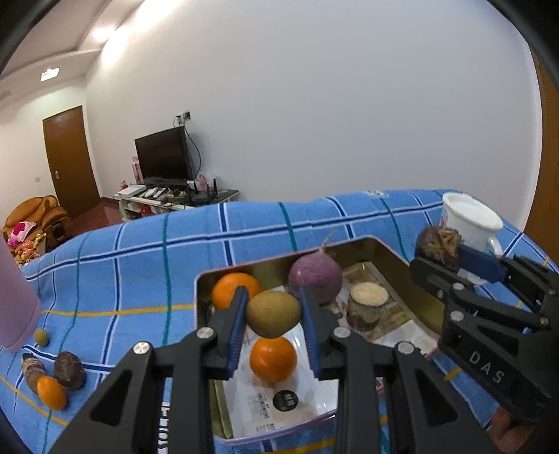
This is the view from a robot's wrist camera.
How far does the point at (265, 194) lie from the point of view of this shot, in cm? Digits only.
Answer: 144.4
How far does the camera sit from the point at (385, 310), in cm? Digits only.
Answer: 19.0
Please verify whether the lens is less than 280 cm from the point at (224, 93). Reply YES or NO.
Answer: YES
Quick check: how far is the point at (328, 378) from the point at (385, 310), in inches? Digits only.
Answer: 6.2
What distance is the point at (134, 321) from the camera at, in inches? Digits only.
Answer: 7.4
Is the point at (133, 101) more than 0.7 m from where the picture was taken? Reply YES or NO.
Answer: YES
